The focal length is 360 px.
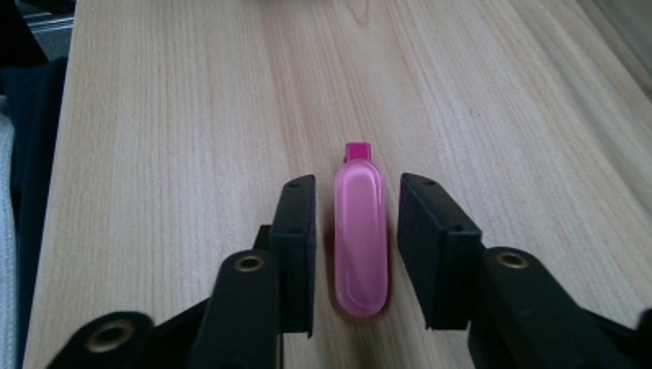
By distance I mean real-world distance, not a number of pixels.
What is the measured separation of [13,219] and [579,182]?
0.22 m

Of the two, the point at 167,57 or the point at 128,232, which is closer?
the point at 128,232

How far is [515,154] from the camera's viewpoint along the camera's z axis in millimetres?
123

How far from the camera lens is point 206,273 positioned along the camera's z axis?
0.11 m

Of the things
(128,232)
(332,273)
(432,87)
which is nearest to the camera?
(332,273)

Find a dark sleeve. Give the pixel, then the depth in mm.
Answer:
(23, 147), 165 mm

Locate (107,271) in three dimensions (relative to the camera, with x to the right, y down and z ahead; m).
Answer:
(-0.068, 0.027, 0.110)

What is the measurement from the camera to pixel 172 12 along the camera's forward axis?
0.16 metres

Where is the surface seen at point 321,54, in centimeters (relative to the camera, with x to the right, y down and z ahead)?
(-0.2, -5.3, 14.4)

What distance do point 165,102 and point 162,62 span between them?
21mm

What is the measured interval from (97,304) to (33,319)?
0.059 ft

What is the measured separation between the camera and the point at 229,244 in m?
0.11

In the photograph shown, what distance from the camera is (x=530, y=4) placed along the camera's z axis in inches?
6.05

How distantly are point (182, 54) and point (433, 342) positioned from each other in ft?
0.46

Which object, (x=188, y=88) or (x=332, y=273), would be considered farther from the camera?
(x=188, y=88)

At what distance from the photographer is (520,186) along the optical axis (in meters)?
0.12

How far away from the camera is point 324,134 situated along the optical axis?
128 millimetres

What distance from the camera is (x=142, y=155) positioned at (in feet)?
0.41
